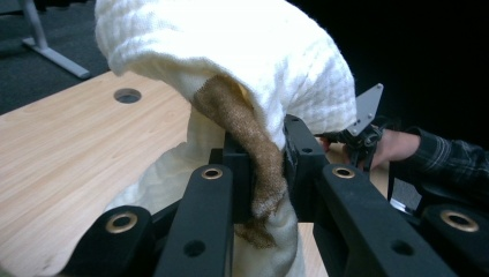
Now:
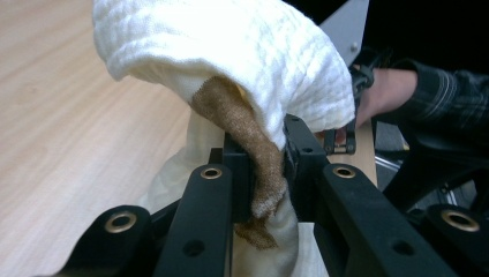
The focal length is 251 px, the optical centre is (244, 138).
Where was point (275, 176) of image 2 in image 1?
moved
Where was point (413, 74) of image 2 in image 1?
[417, 137]
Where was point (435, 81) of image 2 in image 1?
[433, 144]
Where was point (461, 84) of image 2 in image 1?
[455, 149]
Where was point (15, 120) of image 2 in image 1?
[165, 131]
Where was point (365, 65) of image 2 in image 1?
[377, 126]
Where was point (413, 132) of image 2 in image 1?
[419, 180]
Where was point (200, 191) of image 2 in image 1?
on the gripper
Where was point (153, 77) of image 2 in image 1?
on the gripper
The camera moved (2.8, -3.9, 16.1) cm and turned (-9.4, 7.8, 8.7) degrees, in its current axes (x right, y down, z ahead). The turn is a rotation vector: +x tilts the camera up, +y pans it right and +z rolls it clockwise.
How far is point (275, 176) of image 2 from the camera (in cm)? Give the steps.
Match in image 1: it moved, so can't triangulate
Depth ≈ 8.6 cm
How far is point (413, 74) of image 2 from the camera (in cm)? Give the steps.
Match in image 1: (417, 137)
Lens distortion: small
Without the rotation = (417, 137) rotated by (9.4, -7.8, -8.7) degrees = (369, 75)
Parallax in x = 369 - 413 = -44 px
Pixels from centre = 369 - 244 = 125 px
Depth = (focal length * move right - pixels from centre * move ahead) / parallax = (251 * 2.8 - 125 * 16.1) / (-44) = (702.8 - 2012.5) / (-44) = -1309.7 / (-44) = 29.8 cm
